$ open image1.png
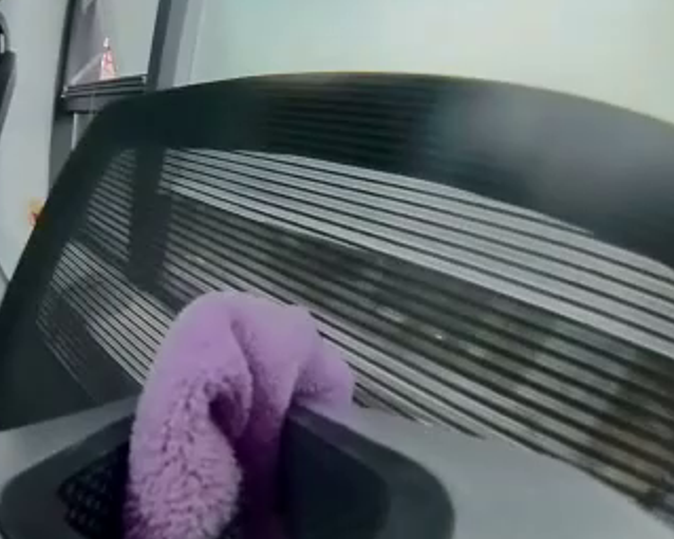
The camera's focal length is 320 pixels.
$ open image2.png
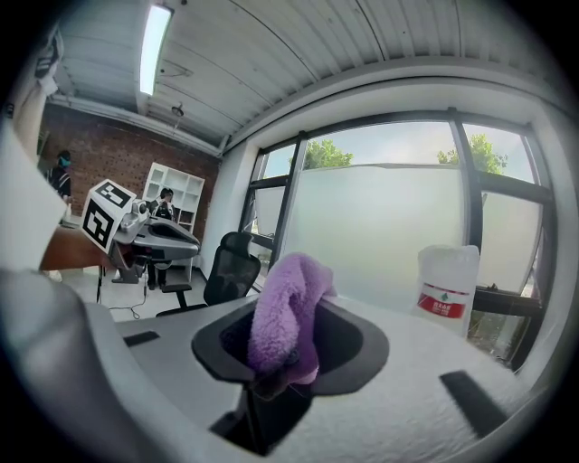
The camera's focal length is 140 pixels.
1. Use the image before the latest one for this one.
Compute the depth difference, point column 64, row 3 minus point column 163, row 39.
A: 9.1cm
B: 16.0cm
B
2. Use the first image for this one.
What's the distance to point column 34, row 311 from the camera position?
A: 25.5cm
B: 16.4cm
B
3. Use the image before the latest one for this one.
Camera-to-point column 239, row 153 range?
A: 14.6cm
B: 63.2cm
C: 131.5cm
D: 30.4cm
A
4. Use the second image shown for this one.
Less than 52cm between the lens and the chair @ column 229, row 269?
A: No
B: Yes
A
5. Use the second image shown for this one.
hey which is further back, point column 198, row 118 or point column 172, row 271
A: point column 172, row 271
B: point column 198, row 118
A
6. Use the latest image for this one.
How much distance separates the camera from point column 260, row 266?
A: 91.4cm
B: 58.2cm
A
